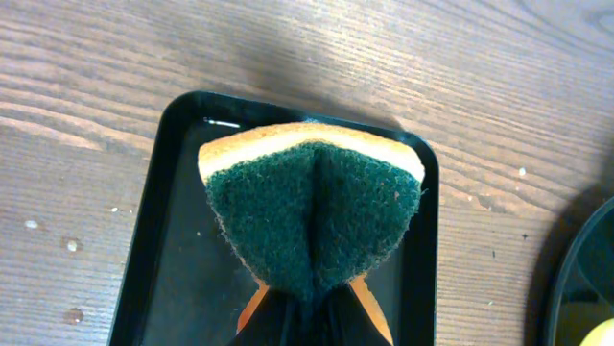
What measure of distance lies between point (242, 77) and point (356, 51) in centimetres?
10.4

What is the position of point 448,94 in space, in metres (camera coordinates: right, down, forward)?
(0.129, -0.073, 0.288)

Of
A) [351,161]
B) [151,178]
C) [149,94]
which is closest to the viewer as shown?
[351,161]

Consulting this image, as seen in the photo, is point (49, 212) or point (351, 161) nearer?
point (351, 161)

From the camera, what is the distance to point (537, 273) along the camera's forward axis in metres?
0.271

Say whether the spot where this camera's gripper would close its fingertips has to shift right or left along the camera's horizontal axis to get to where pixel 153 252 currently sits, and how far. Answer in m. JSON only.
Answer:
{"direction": "left", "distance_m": 0.097}

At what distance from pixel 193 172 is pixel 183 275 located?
6.9 centimetres

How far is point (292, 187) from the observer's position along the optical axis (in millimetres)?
75

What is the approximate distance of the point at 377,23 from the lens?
286 mm

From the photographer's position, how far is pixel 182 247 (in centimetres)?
20.6

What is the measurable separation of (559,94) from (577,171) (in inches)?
3.25

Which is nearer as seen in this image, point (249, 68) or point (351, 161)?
point (351, 161)

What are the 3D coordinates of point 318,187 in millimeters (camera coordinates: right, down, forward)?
(2, 4, 78)

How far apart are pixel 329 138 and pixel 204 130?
169mm

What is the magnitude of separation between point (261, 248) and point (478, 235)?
0.810ft

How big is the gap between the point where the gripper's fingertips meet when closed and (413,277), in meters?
0.153

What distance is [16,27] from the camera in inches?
8.34

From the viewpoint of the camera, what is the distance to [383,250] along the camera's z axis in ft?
0.262

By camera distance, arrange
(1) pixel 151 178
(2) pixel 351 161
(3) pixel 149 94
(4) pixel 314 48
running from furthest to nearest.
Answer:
1. (4) pixel 314 48
2. (3) pixel 149 94
3. (1) pixel 151 178
4. (2) pixel 351 161

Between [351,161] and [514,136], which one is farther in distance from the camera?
[514,136]

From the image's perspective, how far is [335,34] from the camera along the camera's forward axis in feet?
0.894

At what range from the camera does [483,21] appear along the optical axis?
1.047ft

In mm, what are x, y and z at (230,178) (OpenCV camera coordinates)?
(-18, 1, 72)

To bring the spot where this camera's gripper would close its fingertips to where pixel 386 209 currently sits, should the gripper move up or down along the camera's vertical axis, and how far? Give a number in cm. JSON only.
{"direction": "up", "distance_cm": 2.5}

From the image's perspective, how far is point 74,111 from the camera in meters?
0.210

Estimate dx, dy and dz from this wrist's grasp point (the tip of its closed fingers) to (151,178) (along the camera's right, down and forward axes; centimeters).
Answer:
(-8.9, -3.1, 8.1)

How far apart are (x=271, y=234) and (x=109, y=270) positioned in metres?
0.175
